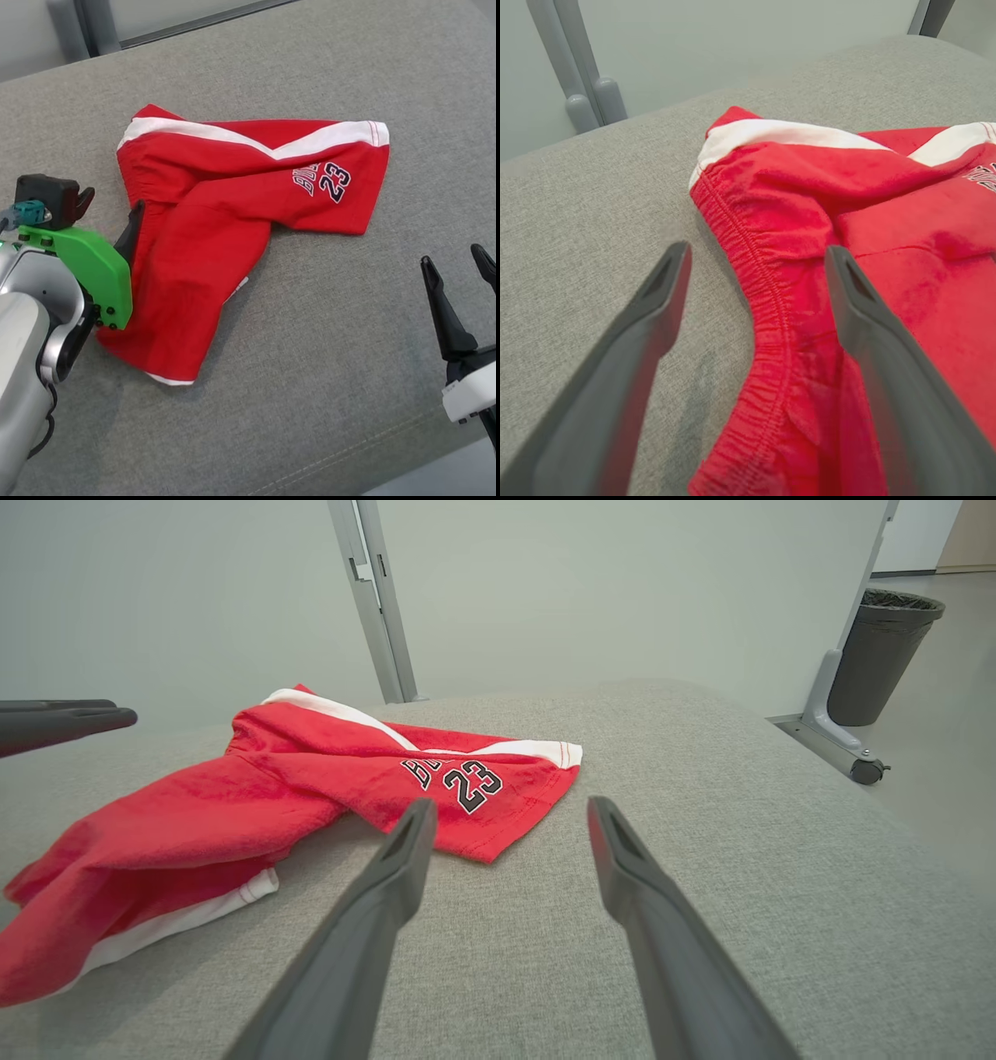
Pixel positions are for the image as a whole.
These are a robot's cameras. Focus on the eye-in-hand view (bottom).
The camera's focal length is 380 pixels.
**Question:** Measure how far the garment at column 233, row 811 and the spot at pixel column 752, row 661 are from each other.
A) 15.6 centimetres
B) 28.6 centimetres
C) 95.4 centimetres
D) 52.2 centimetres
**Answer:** C

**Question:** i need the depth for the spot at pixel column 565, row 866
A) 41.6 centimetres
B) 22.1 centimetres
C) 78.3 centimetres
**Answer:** B

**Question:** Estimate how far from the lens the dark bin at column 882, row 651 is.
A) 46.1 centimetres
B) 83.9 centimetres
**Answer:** B

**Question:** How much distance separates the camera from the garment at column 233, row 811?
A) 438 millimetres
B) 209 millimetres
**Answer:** B

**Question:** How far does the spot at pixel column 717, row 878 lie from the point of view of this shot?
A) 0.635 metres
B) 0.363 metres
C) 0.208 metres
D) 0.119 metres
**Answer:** C

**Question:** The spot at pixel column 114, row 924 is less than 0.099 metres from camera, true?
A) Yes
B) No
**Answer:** B

